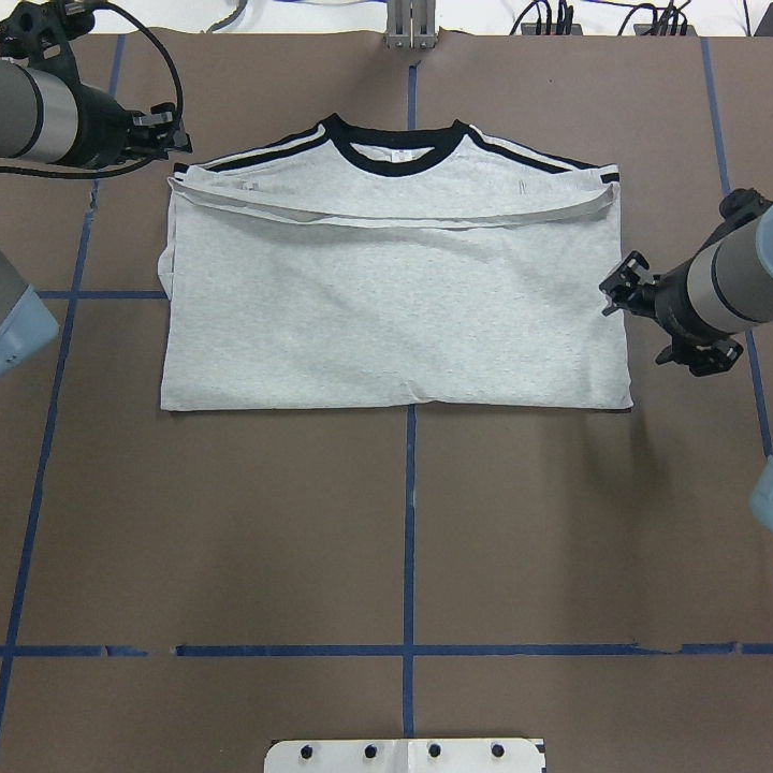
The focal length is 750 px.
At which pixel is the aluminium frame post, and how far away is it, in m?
(411, 24), 0.991 m
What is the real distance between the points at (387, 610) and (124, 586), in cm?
27.2
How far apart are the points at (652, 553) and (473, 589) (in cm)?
19.3
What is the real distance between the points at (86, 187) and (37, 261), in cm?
11.3
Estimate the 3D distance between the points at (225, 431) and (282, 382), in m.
0.08
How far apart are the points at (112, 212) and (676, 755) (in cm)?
88.0
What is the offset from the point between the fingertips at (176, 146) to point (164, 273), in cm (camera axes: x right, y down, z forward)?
-3.5, 12.9, 6.3
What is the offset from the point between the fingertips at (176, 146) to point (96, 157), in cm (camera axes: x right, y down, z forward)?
-2.3, 5.6, -14.7
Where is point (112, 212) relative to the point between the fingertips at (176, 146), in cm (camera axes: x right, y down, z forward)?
-11.8, 4.5, 11.3
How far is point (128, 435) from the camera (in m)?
0.83
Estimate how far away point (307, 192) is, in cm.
93.1
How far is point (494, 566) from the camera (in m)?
0.79
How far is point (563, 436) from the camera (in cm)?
84.0
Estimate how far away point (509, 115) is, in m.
0.99
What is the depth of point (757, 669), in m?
0.76
